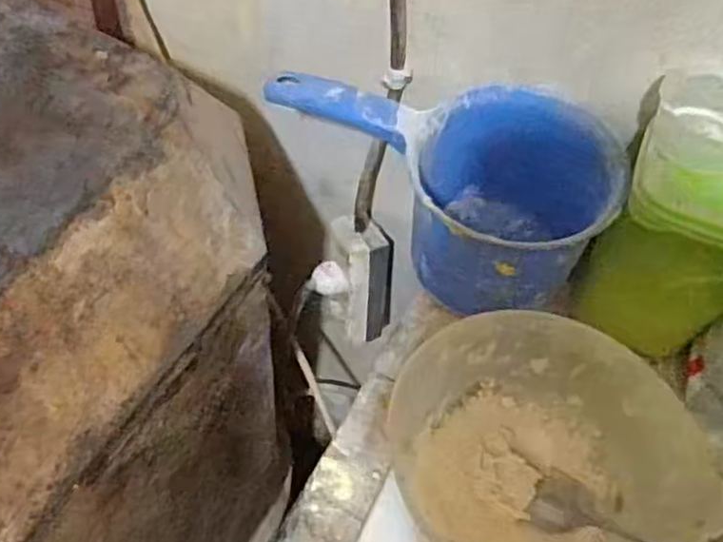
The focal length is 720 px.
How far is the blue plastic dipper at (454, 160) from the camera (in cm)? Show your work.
Edge pixels: (265, 85), (625, 197)
Physical size ≈ 28.7 cm
Size in pixels = √((625 - 265)² + (197 - 85)²) = 377 px
Depth = focal length × physical size / size in pixels = 720 × 28.7 / 377 = 54.8 cm
